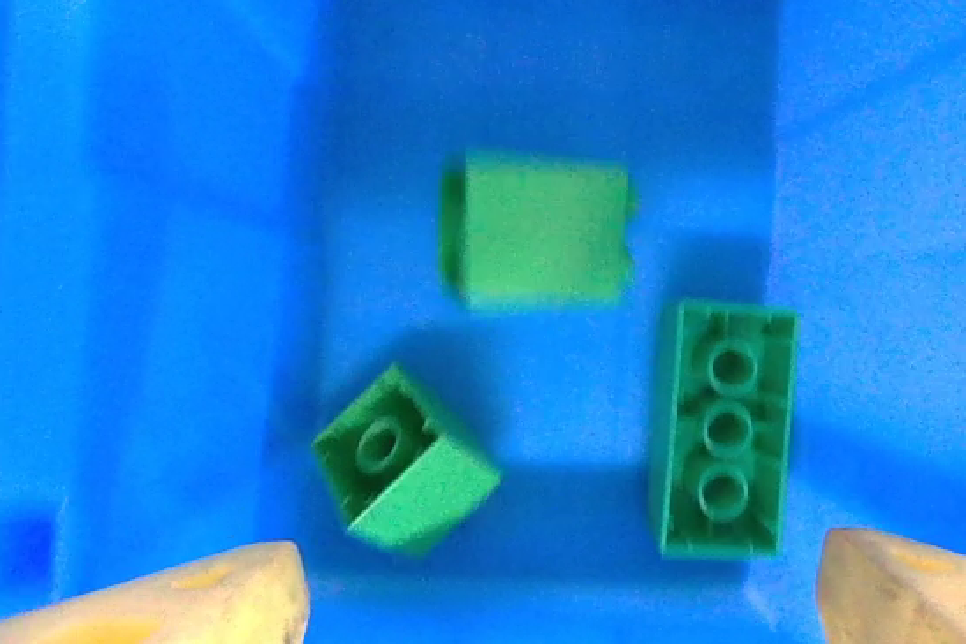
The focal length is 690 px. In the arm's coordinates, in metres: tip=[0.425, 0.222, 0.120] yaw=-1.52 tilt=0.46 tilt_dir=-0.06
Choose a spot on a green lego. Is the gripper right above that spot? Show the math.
Green lego: at (409, 474)
Spot straight below the gripper: (539, 439)
Error right in the image ≈ -0.031 m
Error up in the image ≈ -0.001 m
Image right, in the arm's axes = (cos(yaw), sin(yaw)) = (cos(-1.52), sin(-1.52)) = (0.051, -0.999)
Image up, in the arm's axes = (-sin(yaw), cos(yaw)) = (0.999, 0.051)
Move = error right × image right + error up × image up = -0.031 × (0.051, -0.999) + (-0.001) × (0.999, 0.051) = (-0.003, 0.031) m
Target = tip + move = (0.425, 0.222) + (-0.003, 0.031) = (0.422, 0.253) m
Length of the move = √((-0.003)² + 0.031²) = 0.031 m
Lined up (within 0.02 m)? 0.031 ≥ 0.02, so no
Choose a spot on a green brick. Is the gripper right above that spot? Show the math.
Green brick: at (534, 227)
Spot straight below the gripper: (539, 439)
Error right in the image ≈ -0.001 m
Error up in the image ≈ 0.055 m
Image right, in the arm's axes = (cos(yaw), sin(yaw)) = (cos(-1.52), sin(-1.52)) = (0.051, -0.999)
Image up, in the arm's axes = (-sin(yaw), cos(yaw)) = (0.999, 0.051)
Move = error right × image right + error up × image up = -0.001 × (0.051, -0.999) + 0.055 × (0.999, 0.051) = (0.055, 0.004) m
Target = tip + move = (0.425, 0.222) + (0.055, 0.004) = (0.480, 0.226) m
Length of the move = √(0.055² + 0.004²) = 0.055 m
Lined up (within 0.02 m)? 0.055 ≥ 0.02, so no
